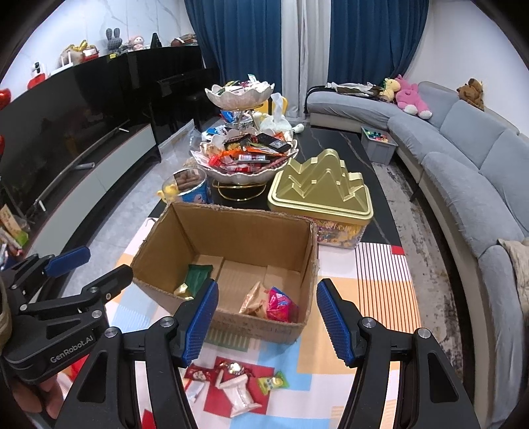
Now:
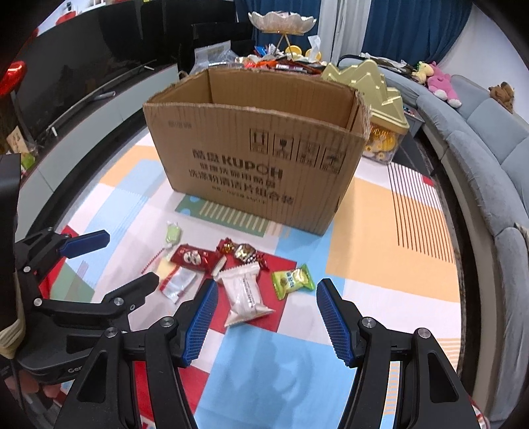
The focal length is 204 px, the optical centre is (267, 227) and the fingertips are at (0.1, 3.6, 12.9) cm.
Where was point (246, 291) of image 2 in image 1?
[240, 397]
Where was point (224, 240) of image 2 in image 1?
[220, 360]
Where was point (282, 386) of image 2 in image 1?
out of view
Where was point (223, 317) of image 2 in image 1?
[228, 410]
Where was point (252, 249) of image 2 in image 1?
[240, 365]
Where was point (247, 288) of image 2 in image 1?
[240, 395]
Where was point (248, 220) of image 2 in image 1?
[234, 339]
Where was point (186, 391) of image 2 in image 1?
out of view
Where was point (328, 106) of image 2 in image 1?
[287, 235]
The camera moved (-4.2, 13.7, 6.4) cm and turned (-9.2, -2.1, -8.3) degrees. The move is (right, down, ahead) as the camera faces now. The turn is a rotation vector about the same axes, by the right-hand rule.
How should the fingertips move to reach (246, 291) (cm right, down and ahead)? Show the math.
In image 1: (240, 397)
Lens distortion: too large to triangulate
Depth ≈ 18.4 cm
Right of the camera ≈ -2.0 cm
Down from the camera ≈ 6.0 cm
From the fingertips = (right, down, depth) - fingertips = (-2.0, 6.0, 18.4) - (0.1, 3.6, 12.9) = (-2.1, 2.4, 5.5) cm
Between the fingers? no
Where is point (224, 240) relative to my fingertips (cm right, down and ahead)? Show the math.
In image 1: (220, 360)
Lens distortion: too large to triangulate
Depth ≈ 22.4 cm
Right of the camera = (x - centre x) * depth / focal length = (224 - 267) * 22.4 / 204 = -4.7 cm
Down from the camera = (y - centre y) * depth / focal length = (240 - 227) * 22.4 / 204 = 1.4 cm
From the fingertips = (right, down, depth) - fingertips = (-4.7, 1.4, 22.4) - (0.1, 3.6, 12.9) = (-4.8, -2.2, 9.5) cm
Between the fingers? no
